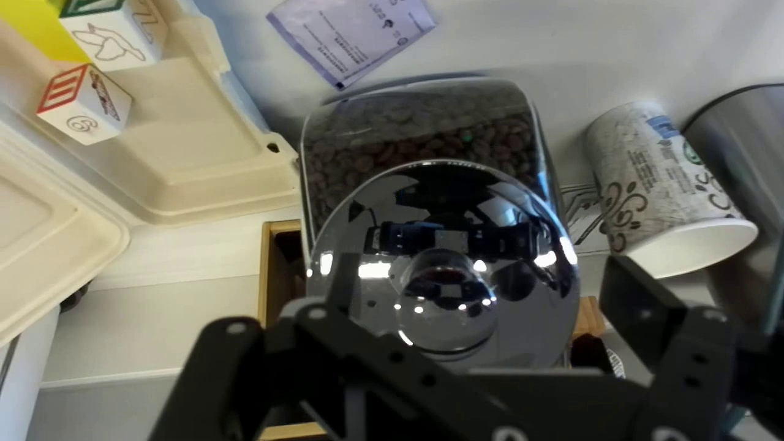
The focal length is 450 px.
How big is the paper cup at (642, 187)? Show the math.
True size ≈ 13.1 cm
Edge pixels: (591, 124), (705, 266)
Size in pixels = √((705 - 591)² + (266 - 124)²) = 182 px
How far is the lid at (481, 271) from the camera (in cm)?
21.0
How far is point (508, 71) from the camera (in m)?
0.293
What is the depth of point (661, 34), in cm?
28.0
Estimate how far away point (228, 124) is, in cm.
31.0
